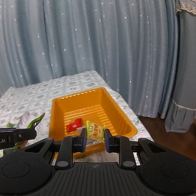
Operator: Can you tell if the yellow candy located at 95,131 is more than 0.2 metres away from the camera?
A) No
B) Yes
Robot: A
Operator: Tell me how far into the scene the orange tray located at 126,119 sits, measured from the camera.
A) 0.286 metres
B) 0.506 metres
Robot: A
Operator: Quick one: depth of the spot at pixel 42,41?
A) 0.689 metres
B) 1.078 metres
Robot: A
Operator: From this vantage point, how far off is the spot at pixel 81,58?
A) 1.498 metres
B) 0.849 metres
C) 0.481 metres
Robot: B
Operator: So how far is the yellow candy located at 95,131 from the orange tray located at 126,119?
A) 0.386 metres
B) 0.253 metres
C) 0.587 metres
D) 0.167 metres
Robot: D
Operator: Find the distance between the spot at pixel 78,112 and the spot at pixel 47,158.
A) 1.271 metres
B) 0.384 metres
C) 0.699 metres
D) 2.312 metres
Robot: B
